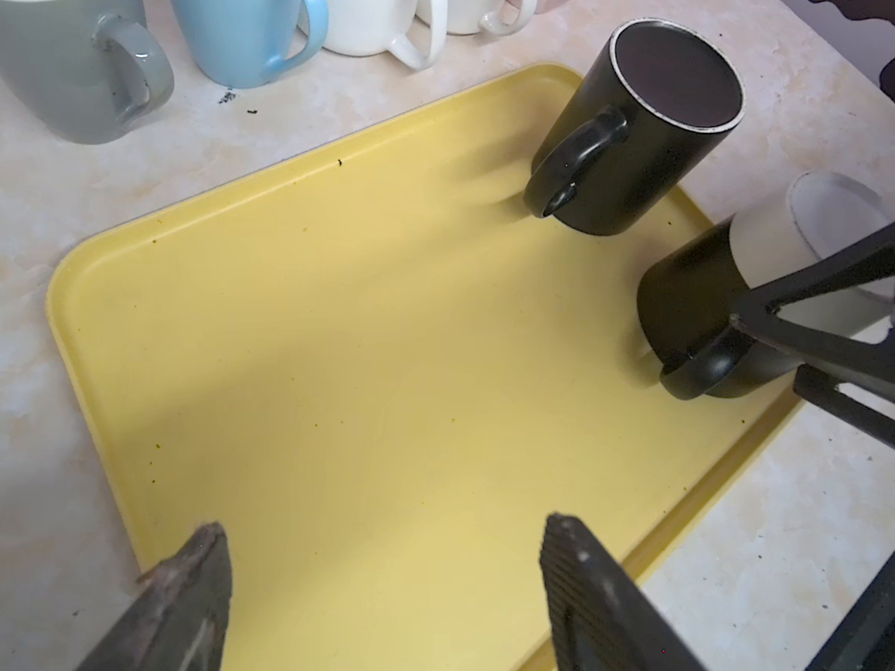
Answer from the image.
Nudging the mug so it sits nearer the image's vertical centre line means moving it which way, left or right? Left.
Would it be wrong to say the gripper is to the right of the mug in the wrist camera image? Yes.
